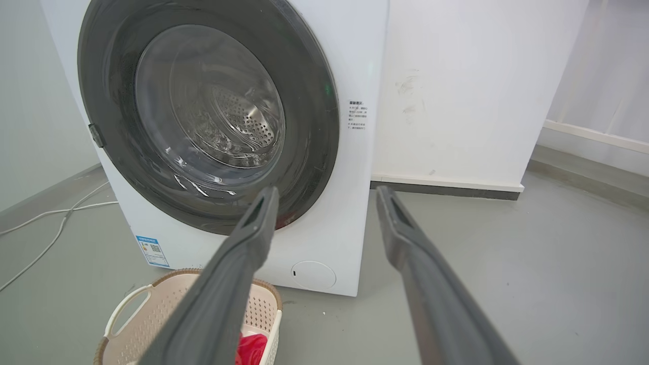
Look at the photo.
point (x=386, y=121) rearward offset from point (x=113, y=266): 24cm.
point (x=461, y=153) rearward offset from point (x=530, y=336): 44cm.
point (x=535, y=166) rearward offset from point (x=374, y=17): 99cm.
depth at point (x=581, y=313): 62cm.
